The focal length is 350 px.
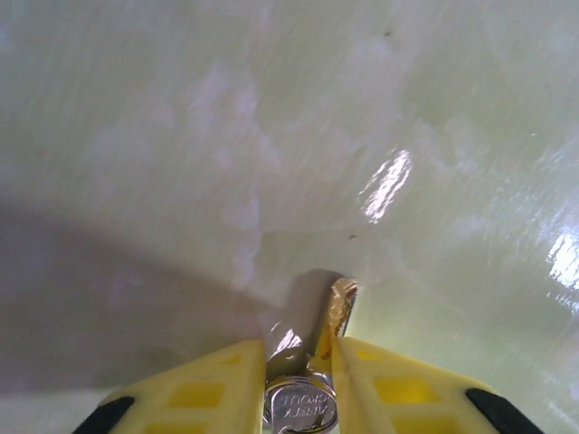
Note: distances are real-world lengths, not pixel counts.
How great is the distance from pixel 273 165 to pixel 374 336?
0.182 feet

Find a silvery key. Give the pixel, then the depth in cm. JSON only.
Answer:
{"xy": [303, 401], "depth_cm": 9.4}

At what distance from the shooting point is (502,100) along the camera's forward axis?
0.264 feet

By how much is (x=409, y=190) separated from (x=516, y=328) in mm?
59

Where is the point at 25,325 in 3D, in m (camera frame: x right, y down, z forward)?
(-0.063, 0.025, 0.082)

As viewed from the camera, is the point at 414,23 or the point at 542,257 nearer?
the point at 414,23

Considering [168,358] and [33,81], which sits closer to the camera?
[33,81]

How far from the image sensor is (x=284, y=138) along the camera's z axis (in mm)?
76

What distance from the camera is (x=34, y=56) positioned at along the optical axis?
0.213ft

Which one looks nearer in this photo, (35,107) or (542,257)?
(35,107)

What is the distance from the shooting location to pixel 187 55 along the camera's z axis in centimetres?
6.9

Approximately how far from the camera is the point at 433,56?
7.5cm

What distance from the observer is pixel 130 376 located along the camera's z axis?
0.090m

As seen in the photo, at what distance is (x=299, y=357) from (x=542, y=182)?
0.078 m

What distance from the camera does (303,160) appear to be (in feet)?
0.258

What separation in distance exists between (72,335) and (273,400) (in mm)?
53

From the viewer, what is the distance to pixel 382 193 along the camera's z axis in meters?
0.084

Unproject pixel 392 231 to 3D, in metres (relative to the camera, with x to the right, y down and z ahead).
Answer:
(0.025, 0.004, 0.088)
